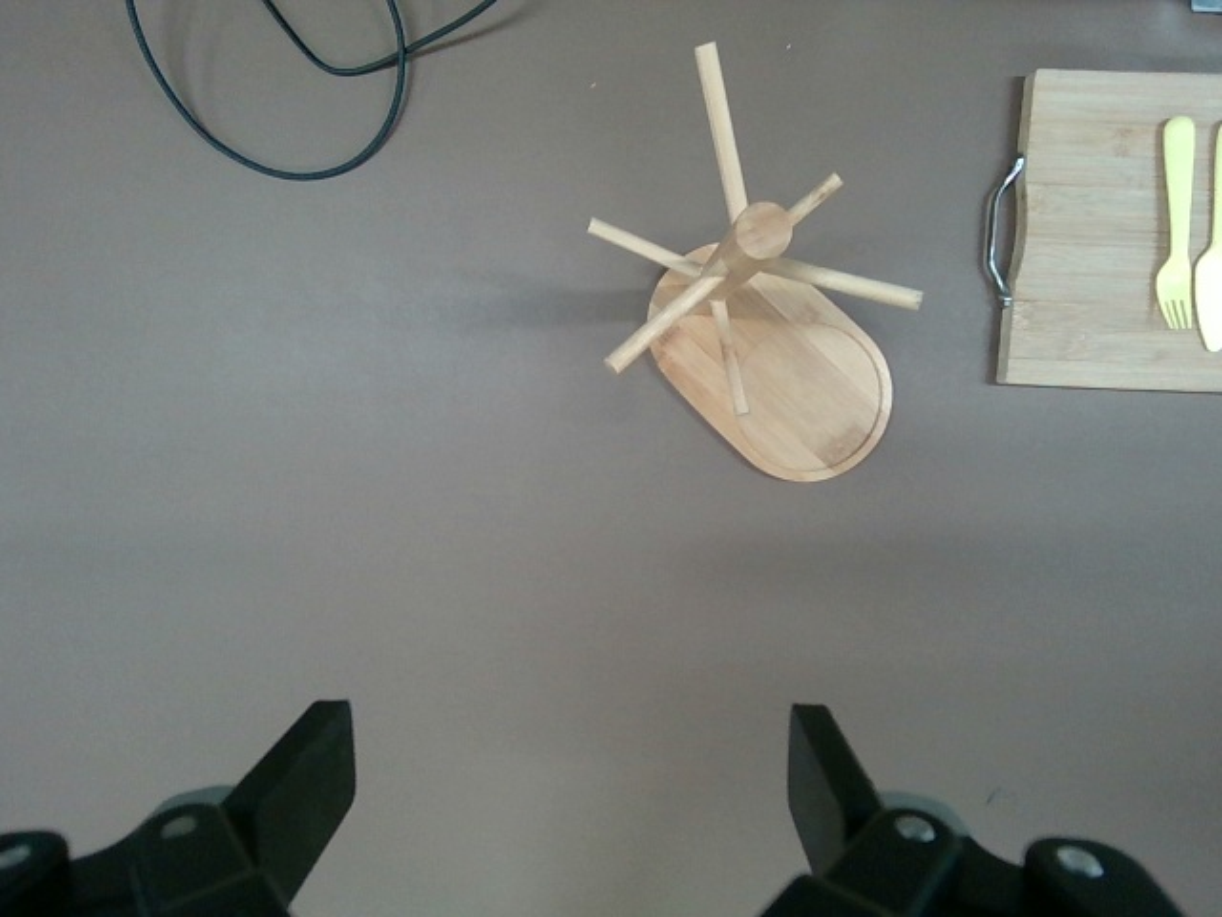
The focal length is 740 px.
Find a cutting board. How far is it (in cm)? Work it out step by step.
Pixel: (1083, 325)
Edges: (1109, 386), (1119, 73)
Size in the image = √((1119 - 1109)² + (386 - 73)²) = 313 px
Actual size ≈ 23.6 cm
Distance from the camera = focal length × actual size / size in the image = 740 × 23.6 / 313 = 55.8 cm
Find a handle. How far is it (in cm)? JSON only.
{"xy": [1020, 163], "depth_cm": 56.9}
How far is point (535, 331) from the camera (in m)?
0.601
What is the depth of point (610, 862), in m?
0.655
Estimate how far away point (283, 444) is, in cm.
61.4
